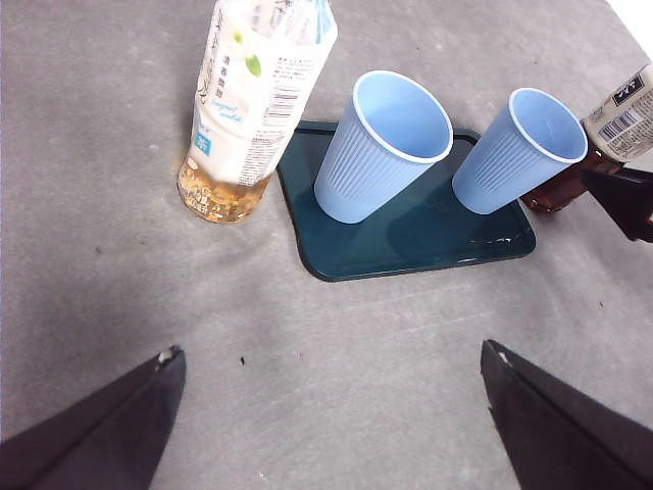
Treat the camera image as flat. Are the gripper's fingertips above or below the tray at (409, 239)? below
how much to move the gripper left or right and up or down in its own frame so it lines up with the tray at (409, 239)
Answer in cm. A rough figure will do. 7 cm to the right and 7 cm down
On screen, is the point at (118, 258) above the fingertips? yes
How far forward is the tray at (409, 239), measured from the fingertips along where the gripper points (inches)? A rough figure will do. 12 in
